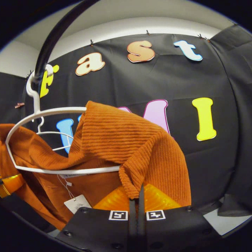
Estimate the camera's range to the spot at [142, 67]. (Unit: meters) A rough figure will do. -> Roughly 0.64 m from the viewpoint.
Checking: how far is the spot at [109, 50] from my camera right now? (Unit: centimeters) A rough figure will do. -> I'd say 69 cm.
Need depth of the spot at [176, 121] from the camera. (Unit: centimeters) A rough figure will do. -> I'd say 59 cm.
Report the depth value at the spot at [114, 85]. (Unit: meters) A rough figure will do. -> Somewhere near 0.66 m.
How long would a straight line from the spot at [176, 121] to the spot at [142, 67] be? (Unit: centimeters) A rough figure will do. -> Looks like 46 cm.
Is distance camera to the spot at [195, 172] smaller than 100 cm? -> Yes.
